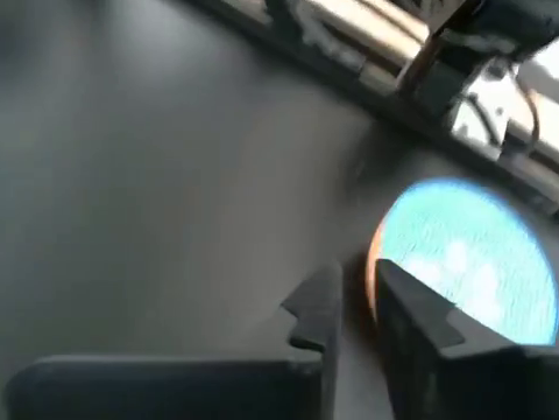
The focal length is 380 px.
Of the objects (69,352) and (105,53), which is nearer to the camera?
(69,352)

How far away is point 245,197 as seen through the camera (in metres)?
0.295

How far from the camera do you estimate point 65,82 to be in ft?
1.025

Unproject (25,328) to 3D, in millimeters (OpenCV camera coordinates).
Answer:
(-138, 64, 217)

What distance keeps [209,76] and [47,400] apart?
34.9 cm

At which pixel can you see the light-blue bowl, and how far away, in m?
(472, 264), 0.273 m

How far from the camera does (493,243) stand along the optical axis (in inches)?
10.83

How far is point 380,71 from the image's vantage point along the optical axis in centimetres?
39.0

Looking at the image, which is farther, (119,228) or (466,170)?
(466,170)

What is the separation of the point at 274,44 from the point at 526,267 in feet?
1.045

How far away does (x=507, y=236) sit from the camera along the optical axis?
0.275 metres

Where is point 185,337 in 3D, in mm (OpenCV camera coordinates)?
(-56, 77, 232)

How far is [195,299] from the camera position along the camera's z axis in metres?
0.246

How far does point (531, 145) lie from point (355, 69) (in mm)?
215

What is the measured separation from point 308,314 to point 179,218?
0.712 ft

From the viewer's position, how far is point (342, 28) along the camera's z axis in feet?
1.327

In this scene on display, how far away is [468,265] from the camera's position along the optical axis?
0.273 metres
